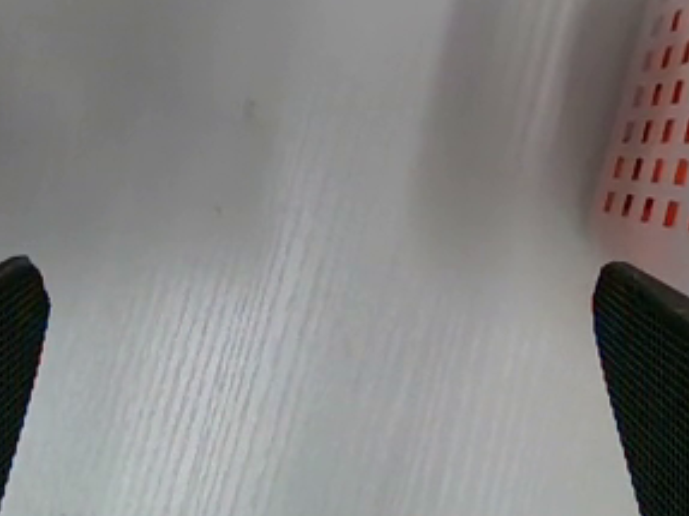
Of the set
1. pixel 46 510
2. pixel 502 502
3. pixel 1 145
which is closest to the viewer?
pixel 1 145

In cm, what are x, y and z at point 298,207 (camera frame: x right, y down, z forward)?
(-1.3, -1.5, 26.5)

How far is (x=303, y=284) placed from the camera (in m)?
0.269

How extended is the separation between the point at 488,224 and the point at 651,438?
6.18 inches

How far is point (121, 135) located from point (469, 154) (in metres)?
0.101

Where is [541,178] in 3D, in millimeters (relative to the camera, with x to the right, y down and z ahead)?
(60, -24, 286)

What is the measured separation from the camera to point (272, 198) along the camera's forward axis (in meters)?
0.262

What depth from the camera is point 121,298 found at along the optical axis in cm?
25.5

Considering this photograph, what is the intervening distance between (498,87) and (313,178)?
0.205 feet

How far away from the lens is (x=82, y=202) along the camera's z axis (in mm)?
247

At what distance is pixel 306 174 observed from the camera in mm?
264

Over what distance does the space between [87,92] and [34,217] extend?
0.035 metres

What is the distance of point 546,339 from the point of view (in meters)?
0.296

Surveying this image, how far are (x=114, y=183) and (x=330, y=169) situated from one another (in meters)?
0.060

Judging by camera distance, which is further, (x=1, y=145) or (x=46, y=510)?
(x=46, y=510)

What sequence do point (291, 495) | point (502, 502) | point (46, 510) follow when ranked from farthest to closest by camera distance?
1. point (502, 502)
2. point (291, 495)
3. point (46, 510)

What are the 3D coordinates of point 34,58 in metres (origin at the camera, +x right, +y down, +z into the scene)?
(-0.080, -0.051, 0.237)

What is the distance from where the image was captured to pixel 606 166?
0.280m

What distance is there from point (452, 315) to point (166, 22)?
119mm

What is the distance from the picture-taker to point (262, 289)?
10.46 inches

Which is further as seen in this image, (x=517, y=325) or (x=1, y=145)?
(x=517, y=325)

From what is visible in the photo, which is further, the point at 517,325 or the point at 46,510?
the point at 517,325

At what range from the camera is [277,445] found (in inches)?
10.84
